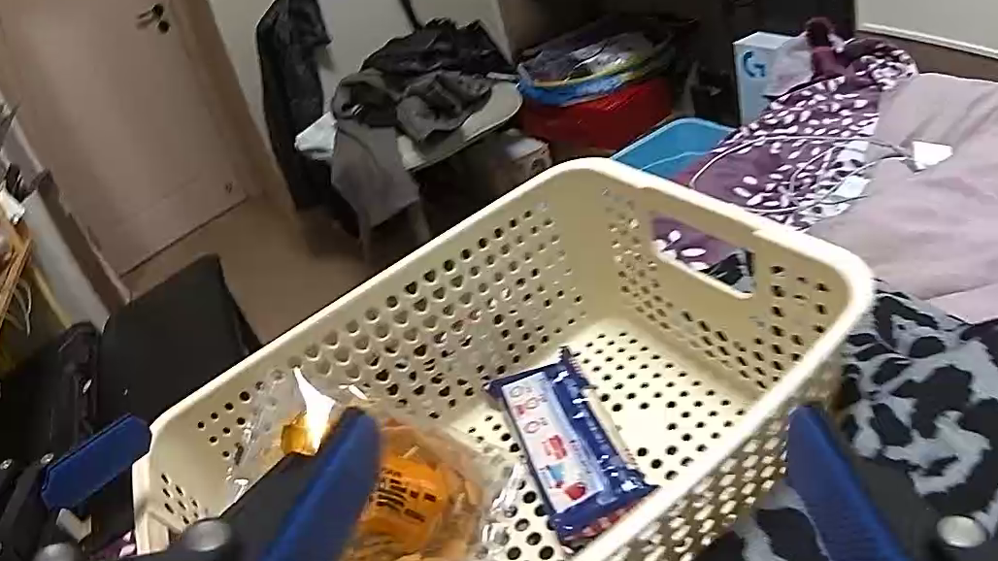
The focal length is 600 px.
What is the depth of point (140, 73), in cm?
199.7
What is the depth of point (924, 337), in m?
0.312
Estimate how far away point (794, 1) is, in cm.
122.4
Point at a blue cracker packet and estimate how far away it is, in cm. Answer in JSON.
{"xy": [588, 487], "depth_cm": 25.4}
